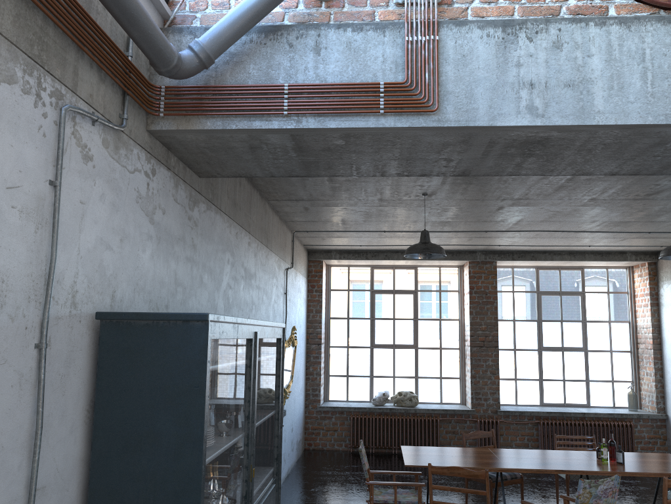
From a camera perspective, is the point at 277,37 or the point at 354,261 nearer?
the point at 277,37

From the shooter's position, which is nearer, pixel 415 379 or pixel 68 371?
pixel 68 371

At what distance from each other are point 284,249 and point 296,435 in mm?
3546

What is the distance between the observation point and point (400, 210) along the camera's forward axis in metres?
7.95

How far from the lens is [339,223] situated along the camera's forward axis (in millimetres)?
8942

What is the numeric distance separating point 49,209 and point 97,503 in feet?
4.56

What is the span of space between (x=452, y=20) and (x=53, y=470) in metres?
3.21

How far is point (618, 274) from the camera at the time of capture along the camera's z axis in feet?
39.8

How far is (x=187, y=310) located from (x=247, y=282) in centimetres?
198

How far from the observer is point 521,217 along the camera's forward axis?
8.30 metres

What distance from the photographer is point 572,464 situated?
6.12m

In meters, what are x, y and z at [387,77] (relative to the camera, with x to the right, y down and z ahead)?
(0.31, -1.05, 3.50)

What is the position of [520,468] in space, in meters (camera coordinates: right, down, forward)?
(1.87, 2.19, 5.90)

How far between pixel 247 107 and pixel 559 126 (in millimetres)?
1841

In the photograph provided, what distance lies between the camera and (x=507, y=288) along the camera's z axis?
12.2 meters

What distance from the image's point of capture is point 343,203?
298 inches

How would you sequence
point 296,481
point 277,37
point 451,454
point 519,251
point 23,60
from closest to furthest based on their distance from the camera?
point 23,60, point 277,37, point 451,454, point 296,481, point 519,251

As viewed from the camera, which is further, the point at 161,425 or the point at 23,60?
the point at 161,425

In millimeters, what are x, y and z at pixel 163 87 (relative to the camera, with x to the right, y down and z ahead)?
(-1050, -1004, 3561)

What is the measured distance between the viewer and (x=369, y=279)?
40.9 feet

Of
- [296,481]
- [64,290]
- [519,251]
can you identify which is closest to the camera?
[64,290]

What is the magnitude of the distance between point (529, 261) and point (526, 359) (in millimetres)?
2106

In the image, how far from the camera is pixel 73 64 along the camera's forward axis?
107 inches
